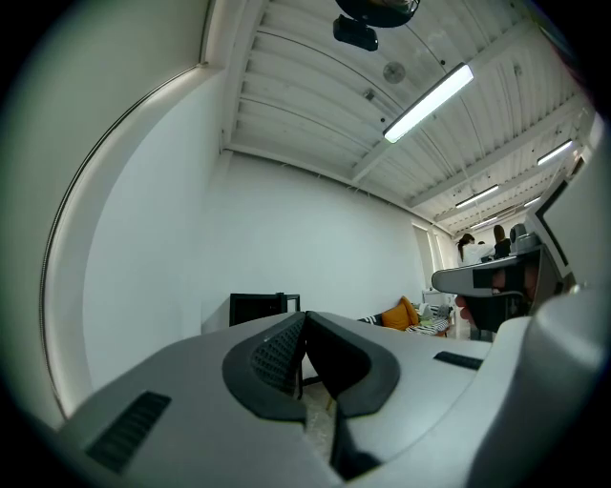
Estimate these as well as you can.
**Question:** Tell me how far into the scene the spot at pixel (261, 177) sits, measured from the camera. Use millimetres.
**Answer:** 1784 mm

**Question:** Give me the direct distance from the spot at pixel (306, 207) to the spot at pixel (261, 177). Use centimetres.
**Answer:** 73.8 cm

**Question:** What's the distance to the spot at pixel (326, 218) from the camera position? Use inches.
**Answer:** 79.2 in

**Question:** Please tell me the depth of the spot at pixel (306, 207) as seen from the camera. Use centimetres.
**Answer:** 193.6 cm

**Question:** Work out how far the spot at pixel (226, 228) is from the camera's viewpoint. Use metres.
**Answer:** 1.423 m

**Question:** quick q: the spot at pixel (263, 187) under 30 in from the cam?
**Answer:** no

